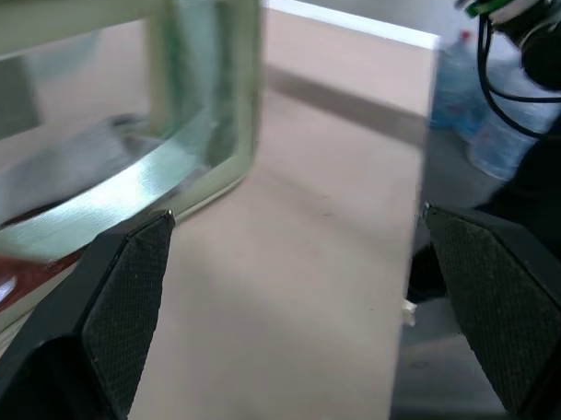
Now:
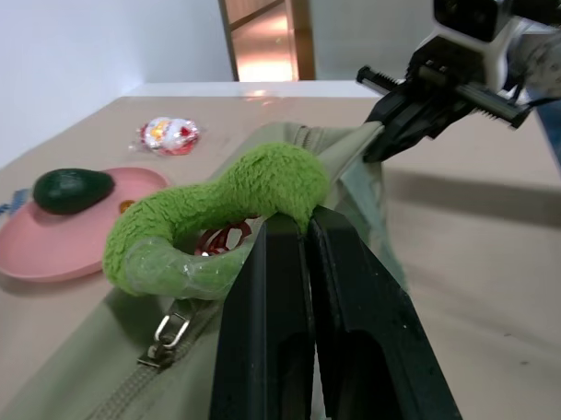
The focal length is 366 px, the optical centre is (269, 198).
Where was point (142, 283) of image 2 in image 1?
moved
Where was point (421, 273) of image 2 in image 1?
[268, 143]
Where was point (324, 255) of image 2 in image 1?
on the gripper
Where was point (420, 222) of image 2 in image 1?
[287, 111]
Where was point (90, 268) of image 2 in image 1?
out of view
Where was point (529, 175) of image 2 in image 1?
[395, 100]
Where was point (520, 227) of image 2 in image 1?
[367, 131]
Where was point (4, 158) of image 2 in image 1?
out of view
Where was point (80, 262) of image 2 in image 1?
out of view
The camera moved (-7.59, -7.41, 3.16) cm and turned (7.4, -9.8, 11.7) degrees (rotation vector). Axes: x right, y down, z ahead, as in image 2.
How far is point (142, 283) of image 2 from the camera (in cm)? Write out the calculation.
Same point in image 1: it moved, so can't triangulate
Depth ~ 10.5 cm
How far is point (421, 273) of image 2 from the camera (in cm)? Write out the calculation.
Same point in image 1: (268, 143)
Lens distortion: small
Without the rotation = (268, 143) rotated by (-7.4, 9.8, -11.7) degrees = (324, 185)
Shift in x = 324 - 421 = -97 px
Pixels from centre = 324 - 269 = 55 px
Depth = (focal length * move right - pixels from centre * move ahead) / shift = (366 * (-7.59) - 55 * 3.16) / (-97) = (-2777.94 - 173.8) / (-97) = -2951.74 / (-97) = 30.4 cm
